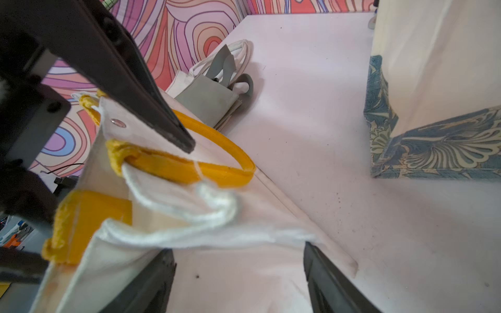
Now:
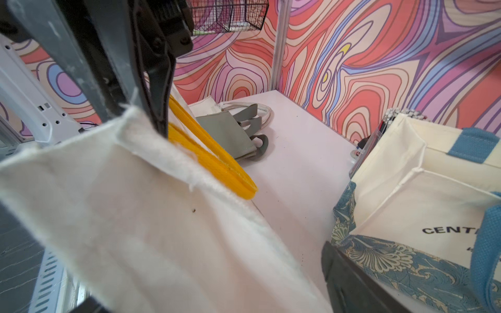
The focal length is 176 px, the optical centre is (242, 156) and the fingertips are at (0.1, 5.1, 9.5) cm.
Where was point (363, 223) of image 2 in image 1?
[409, 107]
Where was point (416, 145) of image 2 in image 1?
out of view
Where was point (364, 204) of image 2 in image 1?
[401, 75]
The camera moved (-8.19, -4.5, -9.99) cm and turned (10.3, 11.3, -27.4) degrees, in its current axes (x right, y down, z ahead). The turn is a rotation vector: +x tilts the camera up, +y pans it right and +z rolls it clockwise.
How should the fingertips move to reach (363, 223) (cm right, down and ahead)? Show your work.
In image 1: (409, 107)
Lens distortion: small, but non-square pixels can throw off triangulation
Depth ≈ 25.7 cm
Right of the camera ≈ 17.9 cm
Down from the camera ≈ 9.2 cm
Offset = (right, down, depth) - fingertips = (17.9, 9.2, 25.7) - (0.1, 5.1, 9.5) = (17.8, 4.1, 16.2) cm
If I closed now, would that point be between the fingertips? no
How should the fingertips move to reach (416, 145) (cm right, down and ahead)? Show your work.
In image 1: out of view, so can't triangulate
Depth ≈ 21.8 cm
Right of the camera ≈ 21.8 cm
Down from the camera ≈ -1.3 cm
Offset = (right, down, depth) - fingertips = (21.8, -1.3, 21.8) - (0.1, 5.1, 9.5) = (21.7, -6.4, 12.3) cm
If I closed now, would that point be between the fingertips? no
